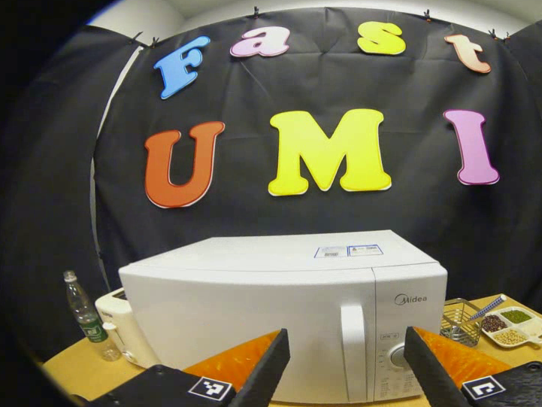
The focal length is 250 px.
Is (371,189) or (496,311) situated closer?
(496,311)

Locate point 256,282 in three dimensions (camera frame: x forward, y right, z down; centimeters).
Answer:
(20.0, -1.6, 7.6)

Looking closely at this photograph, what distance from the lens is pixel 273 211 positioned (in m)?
0.662

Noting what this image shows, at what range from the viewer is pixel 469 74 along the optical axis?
53.0cm

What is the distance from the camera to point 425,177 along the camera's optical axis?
55.1 cm

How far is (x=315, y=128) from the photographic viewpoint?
65.9 centimetres

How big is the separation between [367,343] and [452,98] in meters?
0.820

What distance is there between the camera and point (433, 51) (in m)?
0.580

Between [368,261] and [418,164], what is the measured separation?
50.5 centimetres

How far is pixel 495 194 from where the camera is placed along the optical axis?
477mm

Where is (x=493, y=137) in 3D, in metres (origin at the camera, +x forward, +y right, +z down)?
(0.491, 0.666, -0.275)

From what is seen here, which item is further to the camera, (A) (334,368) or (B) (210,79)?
(B) (210,79)

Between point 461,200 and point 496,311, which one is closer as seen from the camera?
point 496,311

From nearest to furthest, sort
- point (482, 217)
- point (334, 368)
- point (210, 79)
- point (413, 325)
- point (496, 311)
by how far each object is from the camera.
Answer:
point (413, 325)
point (334, 368)
point (496, 311)
point (482, 217)
point (210, 79)

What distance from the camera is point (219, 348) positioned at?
0.215 meters

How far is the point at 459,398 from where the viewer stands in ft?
0.118

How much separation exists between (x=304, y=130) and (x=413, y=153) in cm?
32.3

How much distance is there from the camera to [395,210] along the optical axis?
1.883 ft

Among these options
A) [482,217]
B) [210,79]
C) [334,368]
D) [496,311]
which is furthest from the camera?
[210,79]

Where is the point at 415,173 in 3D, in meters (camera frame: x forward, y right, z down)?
(0.564, 0.384, -0.103)

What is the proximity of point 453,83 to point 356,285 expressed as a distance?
33.07 inches

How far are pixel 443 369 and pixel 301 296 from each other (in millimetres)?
136

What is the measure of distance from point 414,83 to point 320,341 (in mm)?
828
